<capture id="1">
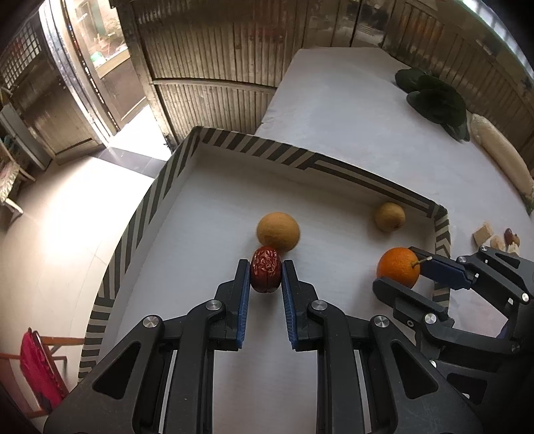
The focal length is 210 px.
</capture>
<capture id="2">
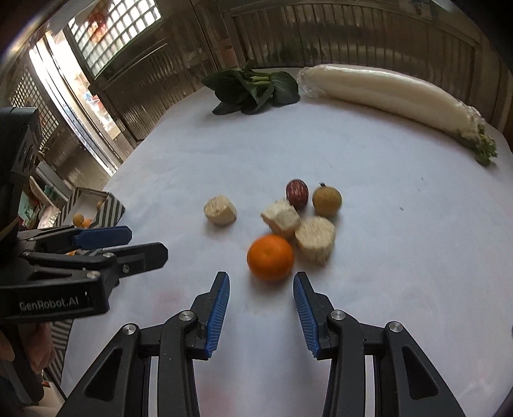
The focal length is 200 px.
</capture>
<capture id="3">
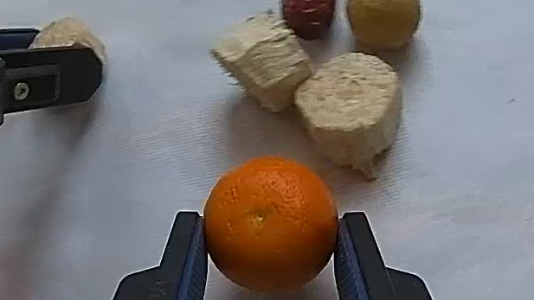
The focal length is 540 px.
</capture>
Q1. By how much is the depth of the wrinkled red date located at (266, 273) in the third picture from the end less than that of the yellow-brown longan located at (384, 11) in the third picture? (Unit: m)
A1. 0.042

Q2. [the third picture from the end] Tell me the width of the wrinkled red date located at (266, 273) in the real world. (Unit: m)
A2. 0.018

